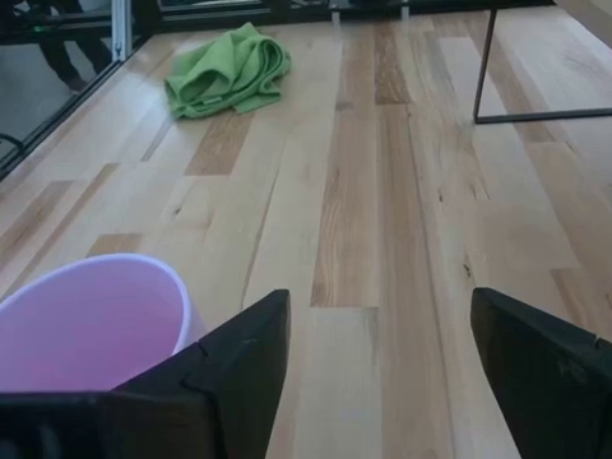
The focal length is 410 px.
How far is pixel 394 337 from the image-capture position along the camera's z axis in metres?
0.243

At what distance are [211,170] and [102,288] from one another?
0.216 m

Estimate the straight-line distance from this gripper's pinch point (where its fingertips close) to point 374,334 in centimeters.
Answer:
14.6

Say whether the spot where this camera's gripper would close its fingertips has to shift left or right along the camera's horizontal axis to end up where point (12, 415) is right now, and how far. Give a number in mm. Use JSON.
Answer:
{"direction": "left", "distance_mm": 45}

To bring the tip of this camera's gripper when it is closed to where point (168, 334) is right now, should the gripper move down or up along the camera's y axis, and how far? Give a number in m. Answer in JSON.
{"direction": "down", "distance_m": 0.032}

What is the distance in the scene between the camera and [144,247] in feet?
1.078

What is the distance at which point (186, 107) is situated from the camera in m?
0.467

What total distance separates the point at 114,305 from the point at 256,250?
0.125m

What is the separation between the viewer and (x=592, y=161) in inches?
13.03

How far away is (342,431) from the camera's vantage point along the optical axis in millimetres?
208

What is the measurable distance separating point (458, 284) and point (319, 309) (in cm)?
9.2

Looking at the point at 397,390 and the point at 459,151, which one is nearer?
the point at 397,390

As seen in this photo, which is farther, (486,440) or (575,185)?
(575,185)

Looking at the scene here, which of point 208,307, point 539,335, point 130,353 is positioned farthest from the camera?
point 208,307

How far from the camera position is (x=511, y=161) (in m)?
0.344

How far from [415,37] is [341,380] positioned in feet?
1.669

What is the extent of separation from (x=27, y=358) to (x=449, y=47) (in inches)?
21.62

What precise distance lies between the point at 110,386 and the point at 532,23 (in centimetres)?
65.5

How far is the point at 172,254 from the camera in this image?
319 mm

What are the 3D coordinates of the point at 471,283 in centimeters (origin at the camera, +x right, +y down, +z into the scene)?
(10.8, 3.5, 26.1)

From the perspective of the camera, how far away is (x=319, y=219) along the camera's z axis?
0.324 meters

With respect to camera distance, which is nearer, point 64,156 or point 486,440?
point 486,440

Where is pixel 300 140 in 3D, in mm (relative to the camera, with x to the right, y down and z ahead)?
(-5, -87, 412)

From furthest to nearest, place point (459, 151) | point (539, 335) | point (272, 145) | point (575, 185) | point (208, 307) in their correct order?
1. point (272, 145)
2. point (459, 151)
3. point (575, 185)
4. point (208, 307)
5. point (539, 335)

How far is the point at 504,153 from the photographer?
354 millimetres

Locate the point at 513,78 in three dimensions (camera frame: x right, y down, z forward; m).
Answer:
(0.235, -0.172, 0.450)

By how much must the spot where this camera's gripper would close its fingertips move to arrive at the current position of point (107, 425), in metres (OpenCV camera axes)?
(-0.037, -0.002, -0.070)
